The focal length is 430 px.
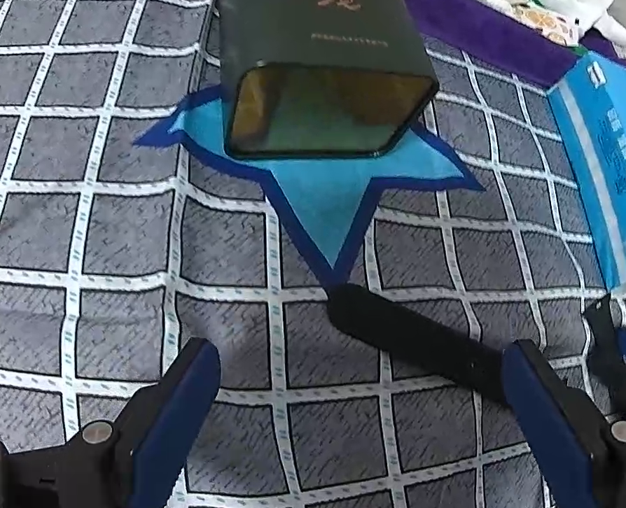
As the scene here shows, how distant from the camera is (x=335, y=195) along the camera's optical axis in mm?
190

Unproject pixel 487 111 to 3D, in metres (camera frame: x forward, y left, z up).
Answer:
(0.235, -0.105, 0.086)

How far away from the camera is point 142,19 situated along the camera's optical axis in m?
0.188

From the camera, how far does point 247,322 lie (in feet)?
0.517

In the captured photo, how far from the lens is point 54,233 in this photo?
147 millimetres

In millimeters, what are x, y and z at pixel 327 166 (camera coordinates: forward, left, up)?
(194, -6, 40)

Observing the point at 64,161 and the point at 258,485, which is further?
the point at 64,161

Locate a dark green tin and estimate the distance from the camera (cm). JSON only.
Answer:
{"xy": [313, 25], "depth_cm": 14.1}

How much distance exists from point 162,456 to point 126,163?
127 millimetres

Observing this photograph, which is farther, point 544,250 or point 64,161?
point 544,250

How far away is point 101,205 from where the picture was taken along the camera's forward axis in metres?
0.156

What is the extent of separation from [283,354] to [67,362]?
81 millimetres

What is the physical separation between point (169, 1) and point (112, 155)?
0.100 m

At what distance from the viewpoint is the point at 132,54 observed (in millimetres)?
182

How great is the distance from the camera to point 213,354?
111 millimetres

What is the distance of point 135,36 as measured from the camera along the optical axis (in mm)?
185

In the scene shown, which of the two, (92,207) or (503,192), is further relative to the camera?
(503,192)

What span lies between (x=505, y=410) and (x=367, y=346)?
75mm

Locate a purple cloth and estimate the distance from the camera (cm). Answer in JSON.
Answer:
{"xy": [481, 25], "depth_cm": 23.5}
